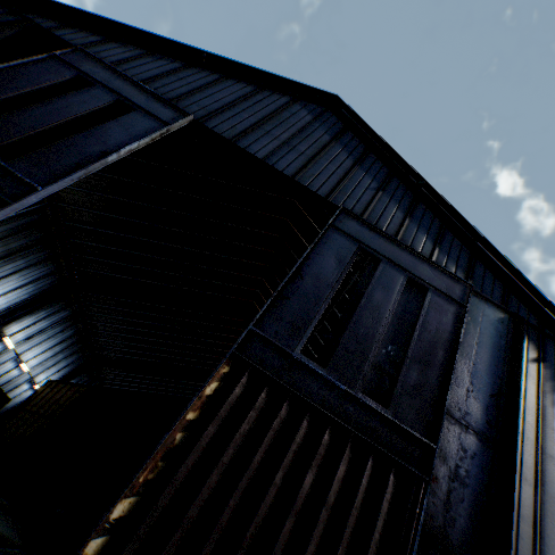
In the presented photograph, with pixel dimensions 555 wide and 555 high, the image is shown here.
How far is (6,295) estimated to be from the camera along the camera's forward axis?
75.1 feet

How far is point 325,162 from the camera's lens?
12989mm

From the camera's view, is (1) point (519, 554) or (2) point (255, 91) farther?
(2) point (255, 91)

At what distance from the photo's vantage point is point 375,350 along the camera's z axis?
8349 mm

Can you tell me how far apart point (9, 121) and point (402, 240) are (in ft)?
37.1

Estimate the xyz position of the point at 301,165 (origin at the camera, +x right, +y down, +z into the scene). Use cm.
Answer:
(87, -378, 1244)

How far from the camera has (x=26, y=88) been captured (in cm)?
1065

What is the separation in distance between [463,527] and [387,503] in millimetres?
1659

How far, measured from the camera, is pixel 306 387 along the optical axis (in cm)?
734

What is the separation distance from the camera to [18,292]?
23643 mm

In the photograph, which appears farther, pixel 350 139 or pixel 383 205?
pixel 350 139

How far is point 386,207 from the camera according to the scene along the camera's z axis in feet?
40.4

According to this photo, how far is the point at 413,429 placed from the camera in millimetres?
7397

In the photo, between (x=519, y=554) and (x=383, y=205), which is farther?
(x=383, y=205)

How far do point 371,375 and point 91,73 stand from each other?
12.4m

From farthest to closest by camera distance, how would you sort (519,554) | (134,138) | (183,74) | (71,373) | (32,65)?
(71,373) → (183,74) → (32,65) → (134,138) → (519,554)

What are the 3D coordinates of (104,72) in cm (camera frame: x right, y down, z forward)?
(-558, -664, 1221)

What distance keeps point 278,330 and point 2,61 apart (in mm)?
12585

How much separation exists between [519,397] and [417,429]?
3246mm

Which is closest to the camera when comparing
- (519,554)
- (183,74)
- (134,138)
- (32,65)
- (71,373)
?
(519,554)

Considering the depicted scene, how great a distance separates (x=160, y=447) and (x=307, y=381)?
3001mm

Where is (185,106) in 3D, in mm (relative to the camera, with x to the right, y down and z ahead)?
(-3062, -5784, 12641)

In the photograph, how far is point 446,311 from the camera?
9.81 meters
